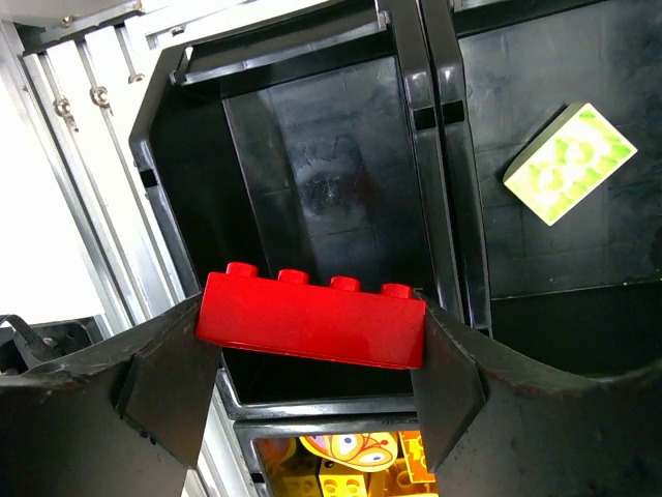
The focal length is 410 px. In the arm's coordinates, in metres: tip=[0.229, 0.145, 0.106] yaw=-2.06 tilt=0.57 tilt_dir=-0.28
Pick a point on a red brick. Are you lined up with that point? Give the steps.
Red brick: at (309, 318)
Going straight down, the gripper lands at: (314, 297)
Gap right in the picture ≈ 0.005 m
Gap up in the picture ≈ 0.010 m (measured in the arm's xy plane; from this camera angle, the point appears below the landing spot)
Picture right, in the arm's axes = (cos(yaw), sin(yaw)) = (cos(-2.06), sin(-2.06)) = (-0.470, -0.883)
Picture up, in the arm's axes = (-sin(yaw), cos(yaw)) = (0.883, -0.470)
Move = gap right * picture right + gap up * picture up = 0.005 * (-0.470, -0.883) + 0.010 * (0.883, -0.470) = (0.006, -0.009) m
Goal = tip + move = (0.229, 0.145) + (0.006, -0.009) = (0.235, 0.136) m
Distance to move = sqrt(0.006^2 + (-0.009)^2) = 0.011 m
Lined up (within 0.02 m)? 0.011 < 0.02, so yes
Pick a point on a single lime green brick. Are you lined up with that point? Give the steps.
Single lime green brick: at (569, 164)
Going straight down, the gripper lands at: (314, 297)
Gap right in the picture ≈ 0.107 m
Gap up in the picture ≈ 0.043 m
Picture right, in the arm's axes = (cos(yaw), sin(yaw)) = (cos(-2.06), sin(-2.06)) = (-0.470, -0.883)
Picture up, in the arm's axes = (-sin(yaw), cos(yaw)) = (0.883, -0.470)
Move = gap right * picture right + gap up * picture up = 0.107 * (-0.470, -0.883) + 0.043 * (0.883, -0.470) = (-0.012, -0.115) m
Goal = tip + move = (0.229, 0.145) + (-0.012, -0.115) = (0.217, 0.030) m
Distance to move = sqrt((-0.012)^2 + (-0.115)^2) = 0.116 m
Lined up (within 0.02 m)? 0.116 >= 0.02, so no
